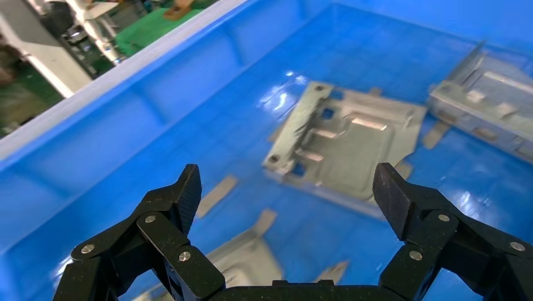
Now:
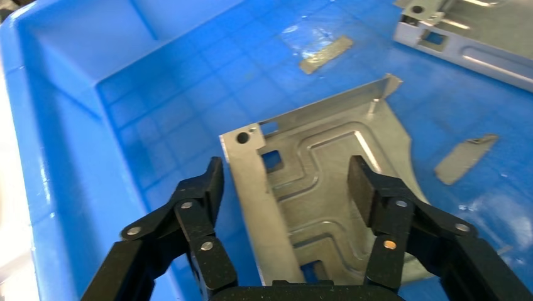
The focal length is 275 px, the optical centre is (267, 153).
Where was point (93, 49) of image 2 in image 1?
out of view
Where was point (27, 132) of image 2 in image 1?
out of view
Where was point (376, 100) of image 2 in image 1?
[248, 242]
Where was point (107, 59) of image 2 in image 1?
[1, 230]
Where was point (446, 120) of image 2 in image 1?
[306, 252]
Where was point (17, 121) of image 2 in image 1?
out of view
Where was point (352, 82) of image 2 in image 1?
[231, 223]
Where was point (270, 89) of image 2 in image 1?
hidden
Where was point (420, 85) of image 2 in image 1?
[285, 219]
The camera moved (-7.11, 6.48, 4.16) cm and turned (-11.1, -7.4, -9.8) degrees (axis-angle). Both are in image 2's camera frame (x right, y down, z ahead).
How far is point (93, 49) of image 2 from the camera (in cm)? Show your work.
Same point in image 1: out of view, so can't triangulate
Depth ≈ 23.5 cm
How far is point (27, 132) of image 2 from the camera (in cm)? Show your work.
Same point in image 1: out of view, so can't triangulate
Depth ≈ 15.4 cm
